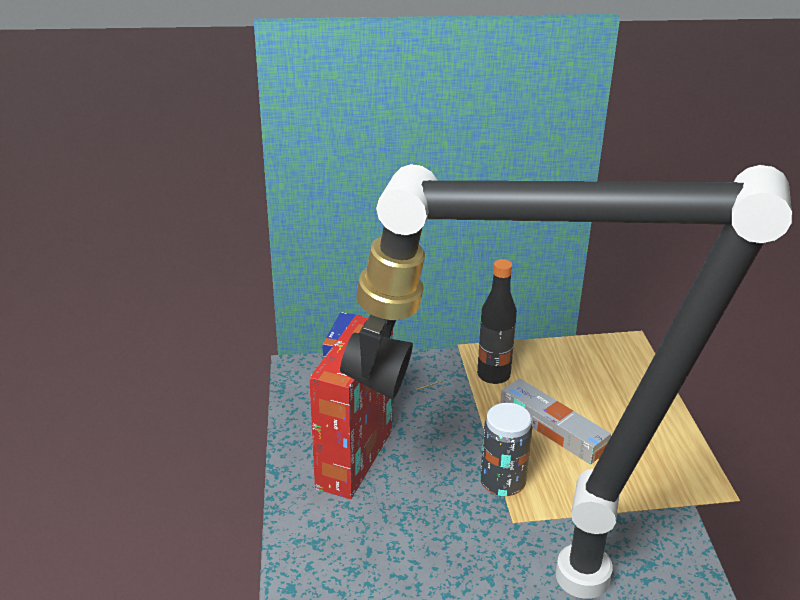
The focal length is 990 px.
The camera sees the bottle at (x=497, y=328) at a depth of 168 centimeters.
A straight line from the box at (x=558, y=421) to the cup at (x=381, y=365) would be 47 centimeters long.
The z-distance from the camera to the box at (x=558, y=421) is 160 centimeters.
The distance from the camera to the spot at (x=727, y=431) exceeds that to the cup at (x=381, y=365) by 170 centimeters.
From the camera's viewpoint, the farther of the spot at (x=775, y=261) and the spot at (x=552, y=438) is the spot at (x=775, y=261).
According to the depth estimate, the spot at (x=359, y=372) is 125 centimeters from the camera.
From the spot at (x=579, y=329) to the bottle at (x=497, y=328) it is 174 centimeters.
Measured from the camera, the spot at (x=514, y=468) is 148 centimeters away.
